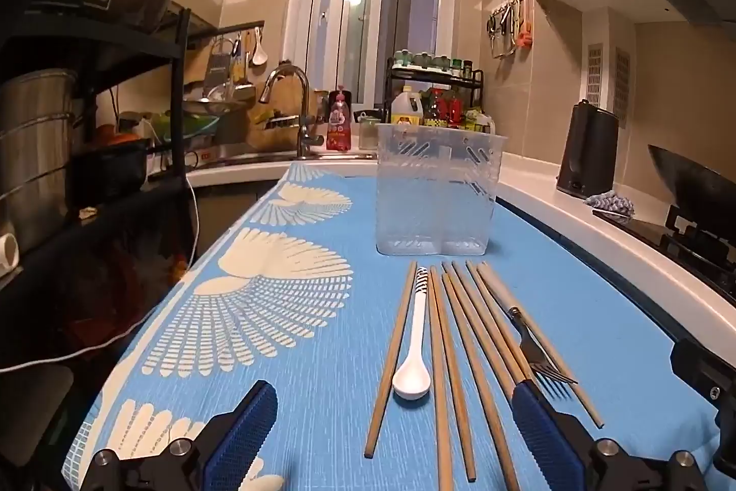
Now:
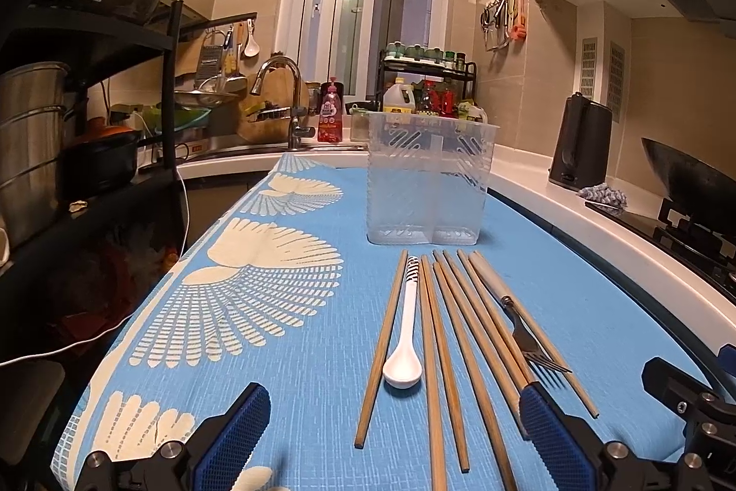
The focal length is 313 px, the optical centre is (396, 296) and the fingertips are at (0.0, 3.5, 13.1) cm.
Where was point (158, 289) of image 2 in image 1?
[169, 299]
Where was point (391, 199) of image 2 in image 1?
[400, 209]
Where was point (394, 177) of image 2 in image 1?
[403, 187]
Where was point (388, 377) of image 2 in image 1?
[397, 388]
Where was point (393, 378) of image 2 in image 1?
[402, 389]
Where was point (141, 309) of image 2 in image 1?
[153, 318]
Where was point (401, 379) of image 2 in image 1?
[410, 390]
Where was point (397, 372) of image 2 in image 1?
[406, 383]
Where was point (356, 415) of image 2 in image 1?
[366, 425]
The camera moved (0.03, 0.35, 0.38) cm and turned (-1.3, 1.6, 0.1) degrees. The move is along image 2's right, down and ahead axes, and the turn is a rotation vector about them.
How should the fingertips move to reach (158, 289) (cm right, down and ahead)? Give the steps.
In image 1: (169, 299)
Lens distortion: too large to triangulate
Depth ≈ 22.2 cm
Right of the camera ≈ -21.4 cm
Down from the camera ≈ -0.6 cm
From the fingertips = (right, down, depth) - fingertips = (-21.4, -0.6, 22.2) - (0.0, 3.5, 13.1) = (-21.4, -4.1, 9.1) cm
Between the fingers? no
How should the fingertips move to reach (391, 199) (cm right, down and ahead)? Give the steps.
In image 1: (400, 209)
Lens distortion: small
Without the rotation = (400, 209) rotated by (1.3, -1.6, -0.1) degrees = (391, 201)
Shift in y = 201 - 199 = 2 px, too small to triangulate
Depth ≈ 34.4 cm
Right of the camera ≈ -0.5 cm
Down from the camera ≈ -10.9 cm
From the fingertips = (right, down, depth) - fingertips = (-0.5, -10.9, 34.4) - (0.0, 3.5, 13.1) = (-0.5, -14.4, 21.3) cm
Between the fingers? no
